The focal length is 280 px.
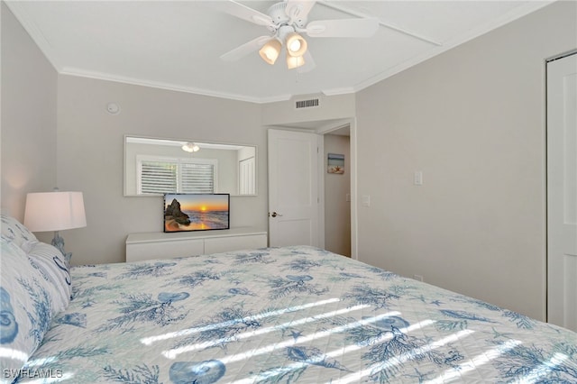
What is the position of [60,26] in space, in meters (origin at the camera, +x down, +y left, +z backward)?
(-1.25, 1.72, -2.12)

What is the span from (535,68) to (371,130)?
1.48 m

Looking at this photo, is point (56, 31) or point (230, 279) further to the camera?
point (56, 31)

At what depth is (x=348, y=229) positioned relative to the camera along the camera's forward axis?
4.45 m

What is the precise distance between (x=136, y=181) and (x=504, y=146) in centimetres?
342

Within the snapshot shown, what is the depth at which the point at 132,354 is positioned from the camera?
2.77 ft

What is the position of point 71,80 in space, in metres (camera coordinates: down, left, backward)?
(-1.12, 2.19, -2.84)

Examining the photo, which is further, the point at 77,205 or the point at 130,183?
the point at 130,183

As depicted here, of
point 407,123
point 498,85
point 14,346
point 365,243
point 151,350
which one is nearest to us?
point 14,346

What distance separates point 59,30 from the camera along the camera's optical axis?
2.16 metres

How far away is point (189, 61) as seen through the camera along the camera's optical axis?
2.67 meters

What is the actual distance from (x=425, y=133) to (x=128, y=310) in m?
2.59

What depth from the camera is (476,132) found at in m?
2.17

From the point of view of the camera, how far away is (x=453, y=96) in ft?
7.67

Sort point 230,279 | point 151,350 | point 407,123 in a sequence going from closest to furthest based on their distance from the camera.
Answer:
point 151,350 → point 230,279 → point 407,123

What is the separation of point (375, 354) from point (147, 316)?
85 cm

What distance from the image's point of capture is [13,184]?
188cm

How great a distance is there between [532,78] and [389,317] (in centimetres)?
192

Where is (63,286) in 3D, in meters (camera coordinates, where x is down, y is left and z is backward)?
(0.40, 0.96, -1.19)

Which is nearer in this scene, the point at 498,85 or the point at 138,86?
the point at 498,85

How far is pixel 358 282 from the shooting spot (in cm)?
150

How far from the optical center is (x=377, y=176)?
10.2 feet

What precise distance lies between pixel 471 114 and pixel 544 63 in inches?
19.5
